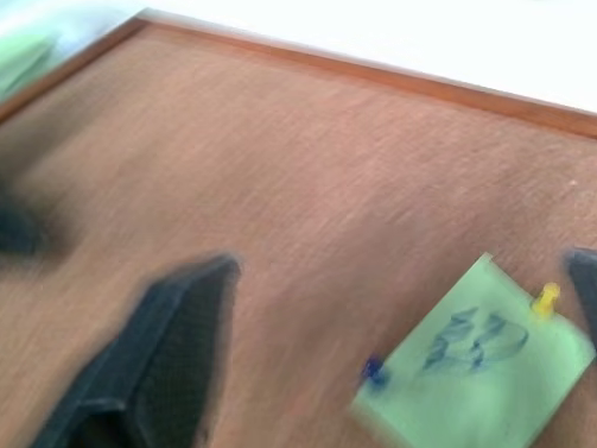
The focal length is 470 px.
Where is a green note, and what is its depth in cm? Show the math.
Location: (484, 371)
Edges: (413, 330), (538, 432)
Apparent size = √((538 − 413)² + (432 − 330)²) = 161 px
Real size ≈ 5.3 cm
Depth = focal length × real size ÷ apparent size = 470 × 5.3 ÷ 161 = 15.5 cm
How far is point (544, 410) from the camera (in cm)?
15.5
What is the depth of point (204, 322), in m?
0.082
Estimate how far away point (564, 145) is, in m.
0.237
